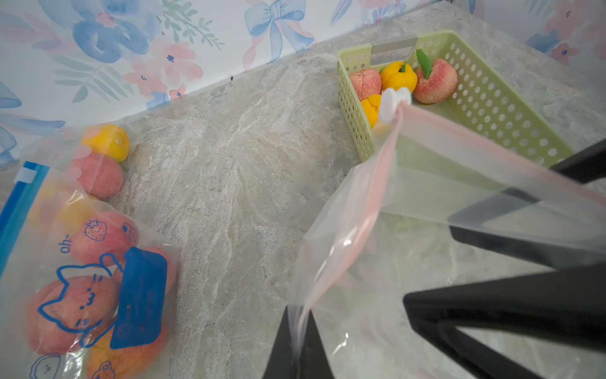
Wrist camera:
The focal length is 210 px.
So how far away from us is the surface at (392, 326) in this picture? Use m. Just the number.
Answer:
0.25
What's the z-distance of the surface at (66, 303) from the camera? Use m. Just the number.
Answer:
0.18
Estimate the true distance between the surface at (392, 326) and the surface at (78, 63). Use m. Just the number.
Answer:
0.63
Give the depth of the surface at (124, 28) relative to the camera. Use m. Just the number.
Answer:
0.37
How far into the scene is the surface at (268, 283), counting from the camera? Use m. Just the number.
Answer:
0.28
